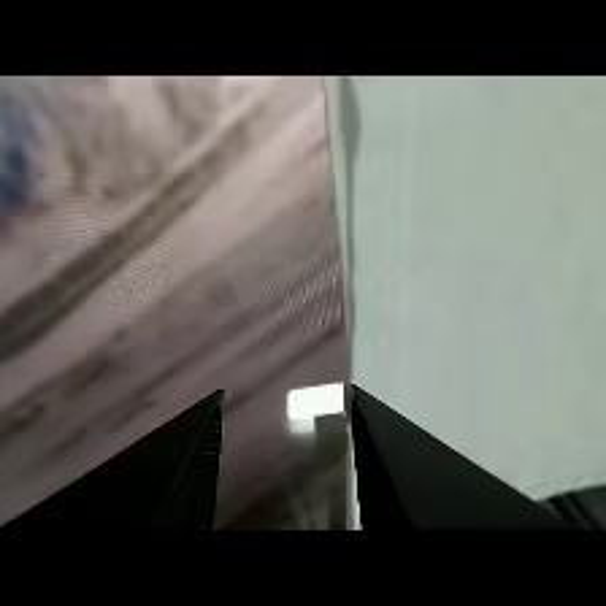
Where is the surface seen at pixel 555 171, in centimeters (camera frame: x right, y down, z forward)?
(11.4, -5.9, 27.2)

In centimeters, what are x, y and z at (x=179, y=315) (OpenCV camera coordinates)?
(-4.3, 0.1, 27.3)

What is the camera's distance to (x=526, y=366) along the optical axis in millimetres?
328

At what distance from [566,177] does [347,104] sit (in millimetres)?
103

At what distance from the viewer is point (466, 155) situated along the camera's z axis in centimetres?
26.0

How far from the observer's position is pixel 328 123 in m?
0.24

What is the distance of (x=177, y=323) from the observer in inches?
10.82

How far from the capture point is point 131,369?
28.1 centimetres

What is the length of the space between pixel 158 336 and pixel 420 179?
0.13 m

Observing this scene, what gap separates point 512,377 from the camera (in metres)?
0.33

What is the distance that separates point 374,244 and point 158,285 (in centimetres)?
9.2

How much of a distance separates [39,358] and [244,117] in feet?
0.43

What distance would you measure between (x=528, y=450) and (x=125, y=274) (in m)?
0.24

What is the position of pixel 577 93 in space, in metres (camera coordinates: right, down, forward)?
(0.116, -0.087, 0.256)

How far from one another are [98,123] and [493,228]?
0.17 metres

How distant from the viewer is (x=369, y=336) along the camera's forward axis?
0.981ft

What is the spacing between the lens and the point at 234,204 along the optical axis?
9.99 inches

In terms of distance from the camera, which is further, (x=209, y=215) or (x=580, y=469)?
(x=580, y=469)

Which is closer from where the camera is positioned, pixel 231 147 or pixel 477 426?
pixel 231 147

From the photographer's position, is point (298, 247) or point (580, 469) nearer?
point (298, 247)

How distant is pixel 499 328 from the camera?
0.31 m
